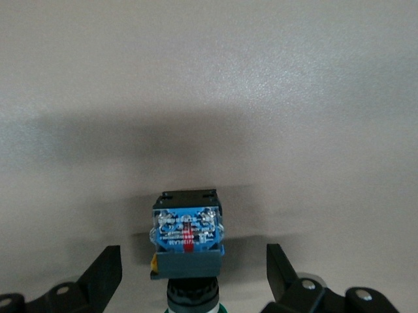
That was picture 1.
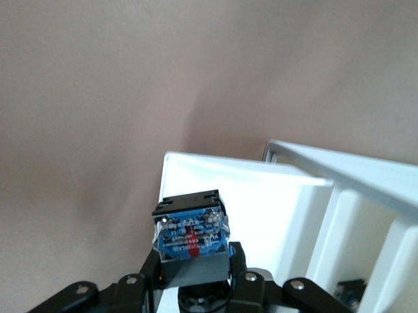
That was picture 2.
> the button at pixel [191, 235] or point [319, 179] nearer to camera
The button at pixel [191, 235]
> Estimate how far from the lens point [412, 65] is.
387 millimeters
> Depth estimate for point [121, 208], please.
352 millimeters
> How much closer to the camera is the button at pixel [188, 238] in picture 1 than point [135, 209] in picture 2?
233 millimeters
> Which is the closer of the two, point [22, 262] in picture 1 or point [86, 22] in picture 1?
Point [86, 22] in picture 1
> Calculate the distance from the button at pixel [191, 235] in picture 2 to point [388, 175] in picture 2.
253 millimeters
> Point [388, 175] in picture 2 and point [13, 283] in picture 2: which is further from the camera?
Point [13, 283] in picture 2
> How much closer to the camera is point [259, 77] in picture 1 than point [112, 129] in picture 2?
188 millimeters
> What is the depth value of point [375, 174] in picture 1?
147 millimeters
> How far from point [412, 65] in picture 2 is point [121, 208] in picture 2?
471 millimeters
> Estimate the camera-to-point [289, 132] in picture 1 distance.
142 millimeters
